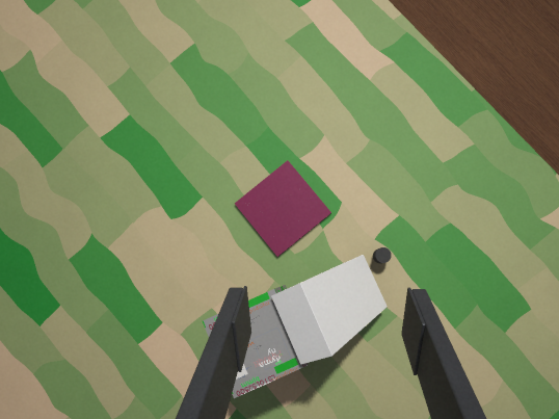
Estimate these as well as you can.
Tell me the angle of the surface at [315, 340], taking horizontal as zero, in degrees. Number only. 33
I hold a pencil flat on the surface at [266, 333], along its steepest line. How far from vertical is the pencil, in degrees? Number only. 90
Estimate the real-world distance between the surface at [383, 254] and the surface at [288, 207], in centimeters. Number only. 14
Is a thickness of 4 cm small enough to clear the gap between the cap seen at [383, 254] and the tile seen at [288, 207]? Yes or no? yes
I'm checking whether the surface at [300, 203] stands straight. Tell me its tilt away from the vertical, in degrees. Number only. 90
